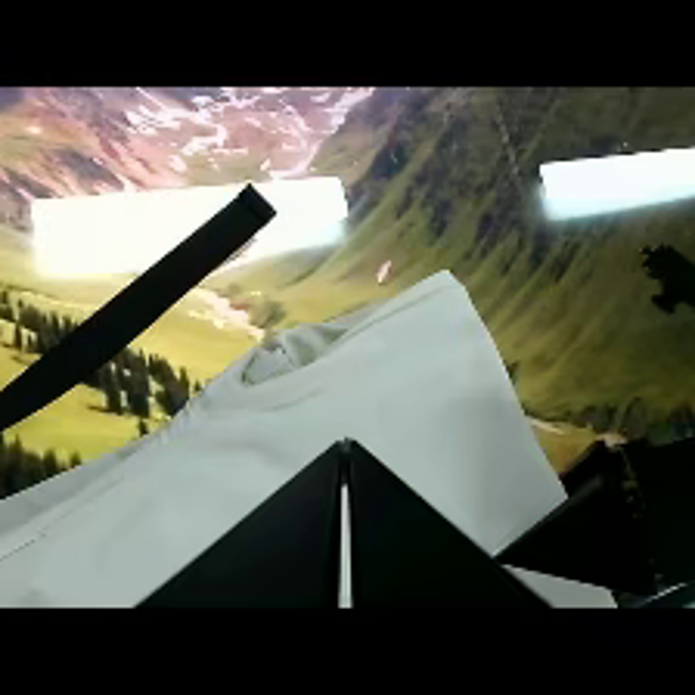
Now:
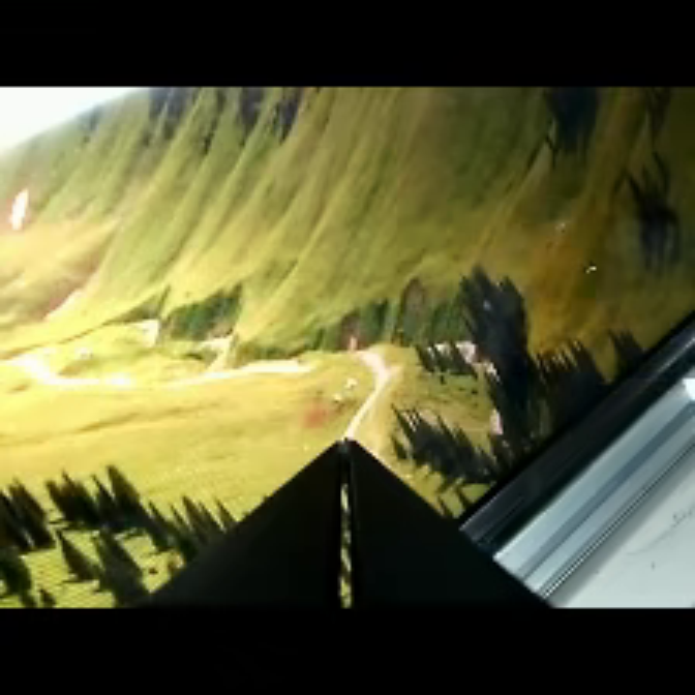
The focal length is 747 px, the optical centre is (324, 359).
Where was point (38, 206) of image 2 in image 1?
[395, 273]
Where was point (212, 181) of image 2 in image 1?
[507, 292]
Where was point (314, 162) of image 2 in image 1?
[577, 299]
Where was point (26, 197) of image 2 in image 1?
[388, 265]
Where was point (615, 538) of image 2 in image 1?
out of view
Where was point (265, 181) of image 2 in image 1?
[542, 302]
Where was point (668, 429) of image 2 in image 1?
out of view
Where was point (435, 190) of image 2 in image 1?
[659, 343]
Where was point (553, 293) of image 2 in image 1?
out of view
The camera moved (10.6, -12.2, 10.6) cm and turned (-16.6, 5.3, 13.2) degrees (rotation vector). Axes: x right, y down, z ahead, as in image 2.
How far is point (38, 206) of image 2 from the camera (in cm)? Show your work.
Match in image 1: (395, 273)
Lens distortion: small
Corrected for the turn = (395, 273) rotated by (16.6, -5.3, -13.2) degrees = (279, 35)
Shift in x = 279 - 38 = 241 px
Pixels from centre = 279 - 324 = -45 px
Depth = (focal length × move right - pixels from centre × move ahead) / shift = (747 × 10.6 - (-45) × 10.6) / 241 = (7918.2 - (-477)) / 241 = 8395.2 / 241 = 34.8 cm
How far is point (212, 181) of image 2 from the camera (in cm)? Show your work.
Match in image 1: (507, 292)
Lens distortion: small
Corrected for the turn = (507, 292) rotated by (16.6, -5.3, -13.2) degrees = (400, 31)
Shift in x = 400 - 212 = 188 px
Pixels from centre = 400 - 324 = 76 px
Depth = (focal length × move right - pixels from centre × move ahead) / shift = (747 × 10.6 - 76 × 10.6) / 188 = (7918.2 - 805.6) / 188 = 7112.6 / 188 = 37.8 cm
